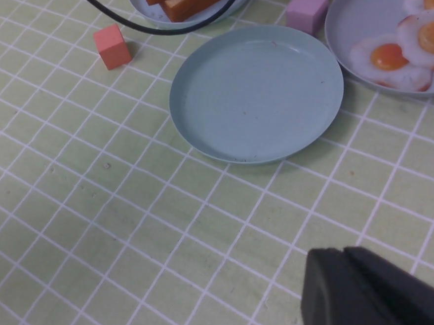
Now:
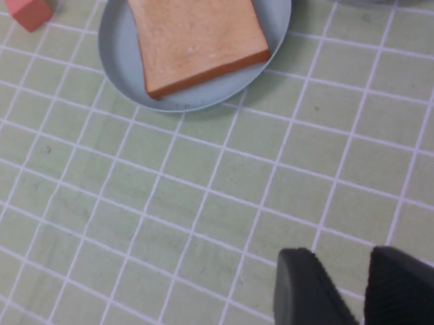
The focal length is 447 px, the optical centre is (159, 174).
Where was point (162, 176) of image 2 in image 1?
[206, 205]
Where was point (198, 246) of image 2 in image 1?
[230, 269]
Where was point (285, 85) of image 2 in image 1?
[327, 149]
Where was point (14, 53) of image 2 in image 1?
[94, 83]
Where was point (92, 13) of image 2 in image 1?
[167, 63]
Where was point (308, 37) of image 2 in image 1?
[352, 115]
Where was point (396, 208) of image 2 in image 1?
[412, 266]
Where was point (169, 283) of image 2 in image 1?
[199, 296]
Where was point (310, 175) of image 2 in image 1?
[339, 226]
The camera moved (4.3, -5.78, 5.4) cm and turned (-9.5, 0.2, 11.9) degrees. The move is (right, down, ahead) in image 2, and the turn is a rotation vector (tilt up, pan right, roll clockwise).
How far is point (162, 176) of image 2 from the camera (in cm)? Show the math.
Same point in image 1: (206, 205)
Lens distortion: small
Corrected for the turn = (206, 205) rotated by (9.5, -0.2, -11.9) degrees = (202, 121)
Parallax in y = 121 − 176 = -55 px
Pixels from centre = 121 − 174 = -53 px
Depth = (focal length × move down − pixels from centre × move ahead) ÷ parallax = (447 × (-5.78) − (-53) × 5.4) ÷ (-55) = (-2583.66 − (-286.2)) ÷ (-55) = -2297.46 ÷ (-55) = 41.8 cm
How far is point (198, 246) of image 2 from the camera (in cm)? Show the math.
Same point in image 1: (230, 269)
Lens distortion: small
Corrected for the turn = (230, 269) rotated by (9.5, -0.2, -11.9) degrees = (237, 178)
Parallax in y = 178 − 246 = -68 px
Pixels from centre = 178 − 174 = 4 px
Depth = (focal length × move down − pixels from centre × move ahead) ÷ parallax = (447 × (-5.78) − 4 × 5.4) ÷ (-68) = (-2583.66 − 21.6) ÷ (-68) = -2605.26 ÷ (-68) = 38.3 cm
